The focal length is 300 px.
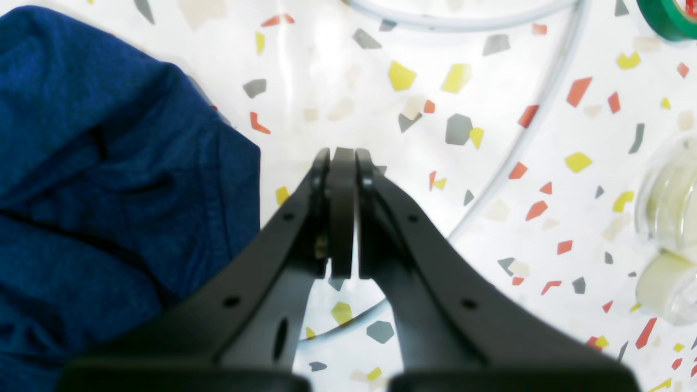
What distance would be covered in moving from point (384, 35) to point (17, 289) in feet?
0.654

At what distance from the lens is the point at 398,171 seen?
0.462ft

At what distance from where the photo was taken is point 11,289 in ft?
0.434

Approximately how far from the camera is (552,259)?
0.156 metres

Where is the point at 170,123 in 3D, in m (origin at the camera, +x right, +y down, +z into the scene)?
(-0.073, -0.030, 0.121)

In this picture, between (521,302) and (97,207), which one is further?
(521,302)

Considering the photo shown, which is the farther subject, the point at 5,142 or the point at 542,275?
the point at 542,275

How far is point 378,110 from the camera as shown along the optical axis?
0.134 meters

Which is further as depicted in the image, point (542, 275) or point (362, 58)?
point (542, 275)

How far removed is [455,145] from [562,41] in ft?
0.213

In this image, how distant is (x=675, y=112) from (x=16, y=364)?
13.42 inches

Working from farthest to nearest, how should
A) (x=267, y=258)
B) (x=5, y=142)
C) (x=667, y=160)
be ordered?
(x=667, y=160)
(x=5, y=142)
(x=267, y=258)

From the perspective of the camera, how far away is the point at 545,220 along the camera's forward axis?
0.151m

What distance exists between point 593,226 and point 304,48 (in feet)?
0.550

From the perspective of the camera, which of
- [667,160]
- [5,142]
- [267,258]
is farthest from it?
[667,160]

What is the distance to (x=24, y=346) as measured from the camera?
0.447 ft

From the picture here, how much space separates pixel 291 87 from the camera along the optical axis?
0.129m

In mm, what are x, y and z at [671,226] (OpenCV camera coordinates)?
(162, 15, 147)

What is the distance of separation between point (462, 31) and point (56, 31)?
0.534ft

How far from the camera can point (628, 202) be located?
15.2 cm

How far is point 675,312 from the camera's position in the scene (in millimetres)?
155

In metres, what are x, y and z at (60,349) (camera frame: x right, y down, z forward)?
(-0.137, 0.073, 0.139)

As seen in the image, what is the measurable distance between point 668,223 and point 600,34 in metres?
0.100
